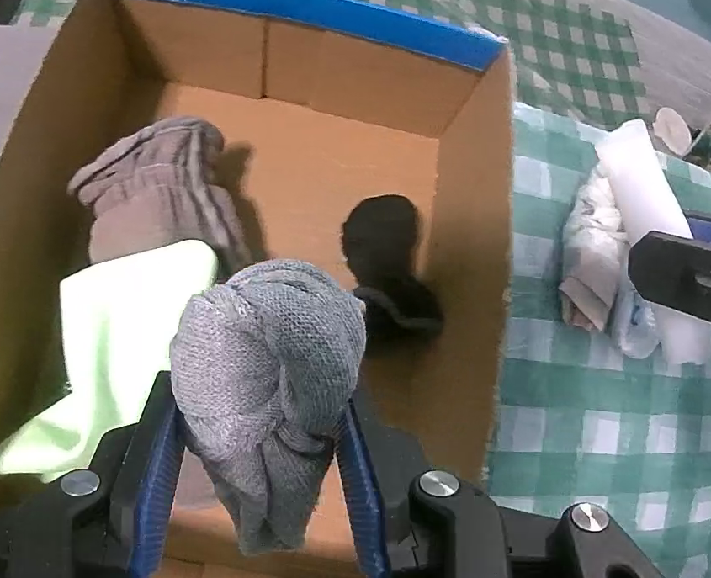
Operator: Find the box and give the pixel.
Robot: (301, 9)
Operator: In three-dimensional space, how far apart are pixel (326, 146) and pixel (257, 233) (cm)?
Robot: about 7.6 centimetres
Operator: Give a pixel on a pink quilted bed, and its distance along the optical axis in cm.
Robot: not in the image
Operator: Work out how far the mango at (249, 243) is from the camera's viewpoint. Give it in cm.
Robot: no mango visible
